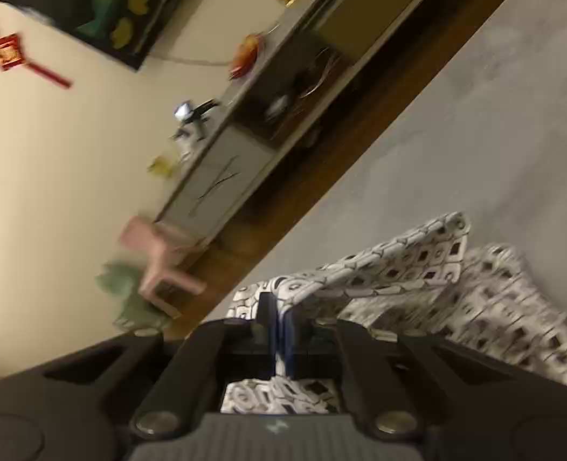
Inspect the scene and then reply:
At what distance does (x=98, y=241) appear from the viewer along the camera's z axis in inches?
97.25

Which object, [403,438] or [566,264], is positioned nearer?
[403,438]

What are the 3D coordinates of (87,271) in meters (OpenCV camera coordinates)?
(-1.403, 0.300, 2.650)

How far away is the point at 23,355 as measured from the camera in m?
3.51

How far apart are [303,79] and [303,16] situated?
278mm

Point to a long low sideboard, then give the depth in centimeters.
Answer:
(330,23), 131.3 centimeters

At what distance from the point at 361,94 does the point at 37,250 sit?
7.821ft

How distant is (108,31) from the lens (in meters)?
1.52

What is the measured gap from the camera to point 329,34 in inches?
52.91

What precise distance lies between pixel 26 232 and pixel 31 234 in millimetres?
43

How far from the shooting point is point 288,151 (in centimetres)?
170.9

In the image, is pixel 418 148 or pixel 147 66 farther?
pixel 147 66

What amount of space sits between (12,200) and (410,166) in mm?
2675

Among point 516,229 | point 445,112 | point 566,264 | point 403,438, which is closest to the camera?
point 403,438

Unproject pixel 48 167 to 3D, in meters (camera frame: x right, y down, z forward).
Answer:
(-1.383, -0.365, 2.081)

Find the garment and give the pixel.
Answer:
(465, 293)

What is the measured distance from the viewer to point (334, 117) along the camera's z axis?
5.429 feet

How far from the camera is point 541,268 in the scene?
183 millimetres

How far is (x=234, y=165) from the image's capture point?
68.29 inches
